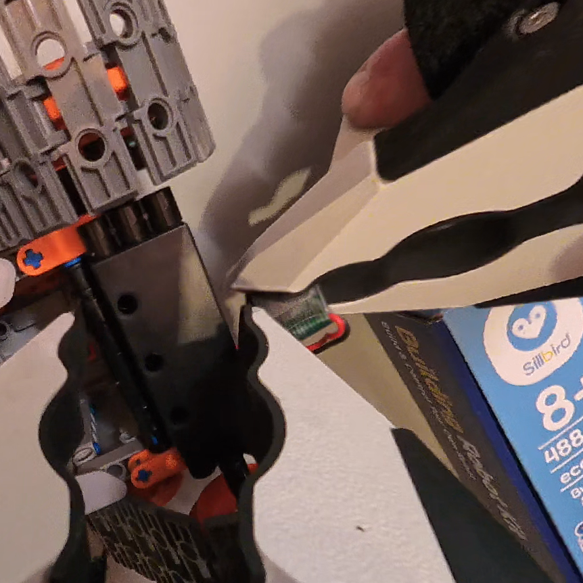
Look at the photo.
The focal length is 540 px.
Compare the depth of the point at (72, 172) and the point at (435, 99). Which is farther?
point at (435, 99)

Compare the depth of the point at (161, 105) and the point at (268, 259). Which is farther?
point at (268, 259)

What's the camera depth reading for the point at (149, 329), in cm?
12.7

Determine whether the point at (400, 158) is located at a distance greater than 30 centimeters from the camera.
Nope

